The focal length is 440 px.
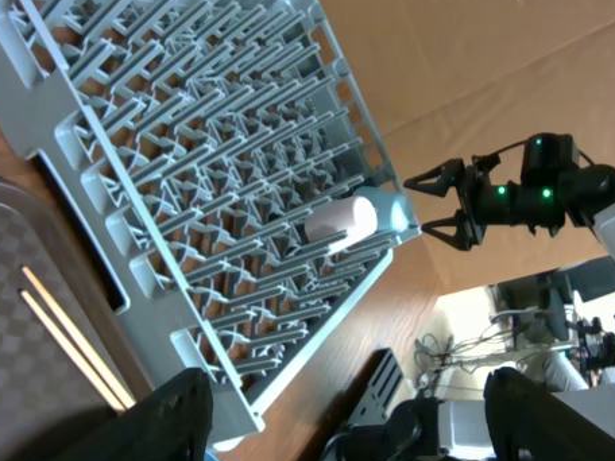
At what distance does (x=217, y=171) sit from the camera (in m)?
0.54

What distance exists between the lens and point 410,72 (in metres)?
0.88

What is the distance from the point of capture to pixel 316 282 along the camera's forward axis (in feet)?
2.06

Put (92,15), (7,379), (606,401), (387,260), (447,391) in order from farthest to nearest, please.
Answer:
(447,391) > (387,260) > (92,15) > (606,401) > (7,379)

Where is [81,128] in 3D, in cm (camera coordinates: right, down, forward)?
(-17.7, -8.0, 36.3)

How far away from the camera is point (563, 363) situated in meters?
1.78

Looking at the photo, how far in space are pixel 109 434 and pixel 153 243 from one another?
315 mm

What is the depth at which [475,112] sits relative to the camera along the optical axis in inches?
33.25

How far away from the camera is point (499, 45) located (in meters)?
0.78

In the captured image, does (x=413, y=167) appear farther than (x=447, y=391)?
No

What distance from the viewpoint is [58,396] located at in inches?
14.17

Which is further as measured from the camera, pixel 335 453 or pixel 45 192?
pixel 335 453

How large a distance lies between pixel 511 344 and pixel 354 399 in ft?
8.66

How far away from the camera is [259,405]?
471 mm

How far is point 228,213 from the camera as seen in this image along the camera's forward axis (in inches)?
21.69

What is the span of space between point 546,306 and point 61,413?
325.4 cm

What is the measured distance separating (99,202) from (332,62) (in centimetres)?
48.0

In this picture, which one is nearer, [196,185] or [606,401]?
[606,401]

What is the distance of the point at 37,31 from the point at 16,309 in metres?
0.21

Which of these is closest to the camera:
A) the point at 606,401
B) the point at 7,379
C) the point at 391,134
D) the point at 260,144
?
the point at 7,379

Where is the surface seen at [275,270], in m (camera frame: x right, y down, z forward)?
(-0.040, 0.052, 0.583)

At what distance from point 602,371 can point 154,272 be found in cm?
242.4

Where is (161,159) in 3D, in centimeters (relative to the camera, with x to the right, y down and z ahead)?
(-13.3, -6.5, 41.8)
